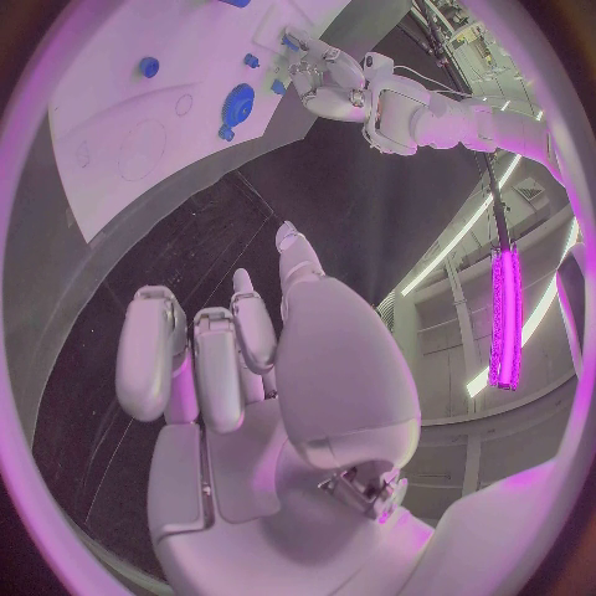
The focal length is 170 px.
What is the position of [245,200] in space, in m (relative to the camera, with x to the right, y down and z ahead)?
(-0.275, -0.449, 0.892)

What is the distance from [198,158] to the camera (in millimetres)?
213

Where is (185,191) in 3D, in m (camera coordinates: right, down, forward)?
(-0.194, -0.153, 0.245)

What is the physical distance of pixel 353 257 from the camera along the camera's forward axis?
3.881 feet

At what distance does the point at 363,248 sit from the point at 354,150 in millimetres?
548

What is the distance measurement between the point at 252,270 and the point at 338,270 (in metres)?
0.693

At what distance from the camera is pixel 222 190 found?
2.655 feet

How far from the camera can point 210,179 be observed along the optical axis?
29.3 centimetres

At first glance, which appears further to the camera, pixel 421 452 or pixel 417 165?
pixel 421 452

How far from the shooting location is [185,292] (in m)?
0.653

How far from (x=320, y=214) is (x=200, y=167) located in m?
0.892

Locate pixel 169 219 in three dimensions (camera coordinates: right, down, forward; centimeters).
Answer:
(-57.3, -29.1, 62.5)

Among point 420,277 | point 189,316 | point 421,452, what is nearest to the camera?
point 189,316

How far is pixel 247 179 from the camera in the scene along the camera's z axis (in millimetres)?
924

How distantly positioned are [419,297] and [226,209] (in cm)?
292.8

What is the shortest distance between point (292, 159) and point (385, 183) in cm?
56.9

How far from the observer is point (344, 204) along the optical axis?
964 mm

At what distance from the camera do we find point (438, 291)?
2.132 metres

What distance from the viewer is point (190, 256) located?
67.7 cm

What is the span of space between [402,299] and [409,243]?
3.988 ft

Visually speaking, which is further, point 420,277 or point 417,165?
point 420,277

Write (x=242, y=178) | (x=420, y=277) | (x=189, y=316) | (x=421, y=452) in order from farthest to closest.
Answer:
(x=420, y=277) > (x=421, y=452) > (x=242, y=178) > (x=189, y=316)

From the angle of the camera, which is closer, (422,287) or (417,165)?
(417,165)
